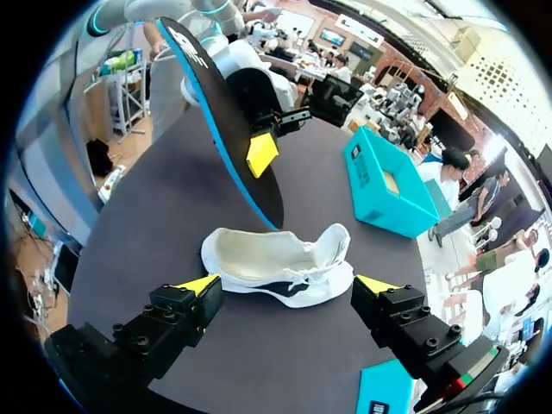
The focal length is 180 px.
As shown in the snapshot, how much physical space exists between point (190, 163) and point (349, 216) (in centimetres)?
46.3

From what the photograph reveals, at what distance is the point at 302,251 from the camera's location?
0.911 ft

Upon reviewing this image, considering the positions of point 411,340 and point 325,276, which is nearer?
point 411,340

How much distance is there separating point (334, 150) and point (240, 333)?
0.687m

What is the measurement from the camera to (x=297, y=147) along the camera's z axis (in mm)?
607

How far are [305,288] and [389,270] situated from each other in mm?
309

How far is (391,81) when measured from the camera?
4459 millimetres

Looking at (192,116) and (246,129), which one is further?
(192,116)

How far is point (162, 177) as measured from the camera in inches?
14.11

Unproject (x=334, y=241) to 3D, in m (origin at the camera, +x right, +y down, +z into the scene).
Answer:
(0.065, 0.042, 0.249)

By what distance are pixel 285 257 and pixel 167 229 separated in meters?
0.238

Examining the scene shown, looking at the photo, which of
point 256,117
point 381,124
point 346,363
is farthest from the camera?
point 381,124

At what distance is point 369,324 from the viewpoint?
7.8 centimetres

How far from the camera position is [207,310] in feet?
0.260

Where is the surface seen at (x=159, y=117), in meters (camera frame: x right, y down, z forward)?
(-0.629, -0.464, 0.638)

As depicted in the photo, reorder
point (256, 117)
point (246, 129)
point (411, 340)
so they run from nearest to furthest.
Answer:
point (411, 340)
point (246, 129)
point (256, 117)

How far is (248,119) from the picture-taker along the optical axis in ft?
0.616

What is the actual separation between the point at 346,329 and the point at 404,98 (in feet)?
15.891

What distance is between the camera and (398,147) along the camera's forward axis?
3.709 m

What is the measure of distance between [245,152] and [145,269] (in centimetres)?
29.0

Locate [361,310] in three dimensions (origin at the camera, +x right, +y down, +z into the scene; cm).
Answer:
(4.4, 5.9, 9.2)

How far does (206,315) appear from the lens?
0.078 meters

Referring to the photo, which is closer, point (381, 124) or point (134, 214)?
point (134, 214)
